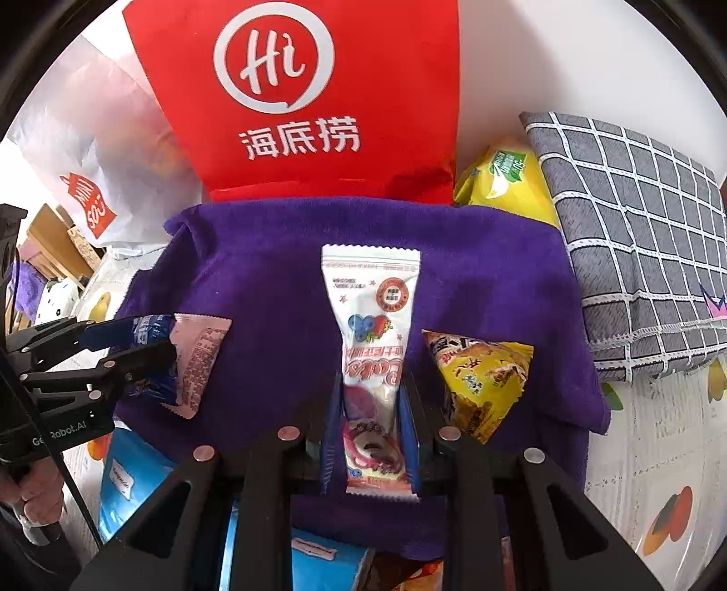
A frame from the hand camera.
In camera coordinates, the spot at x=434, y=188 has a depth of 7.5 inches.
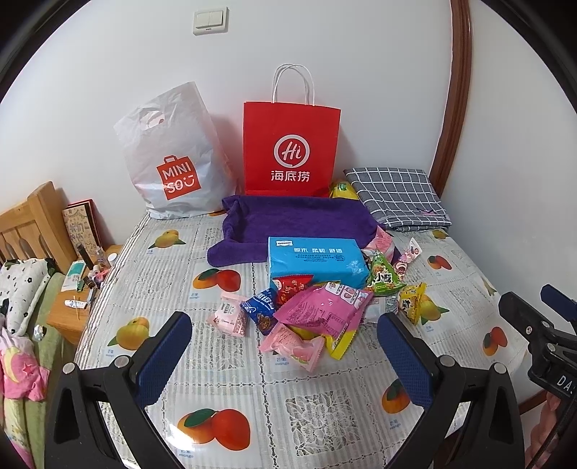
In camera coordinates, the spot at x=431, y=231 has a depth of 21.9 inches.
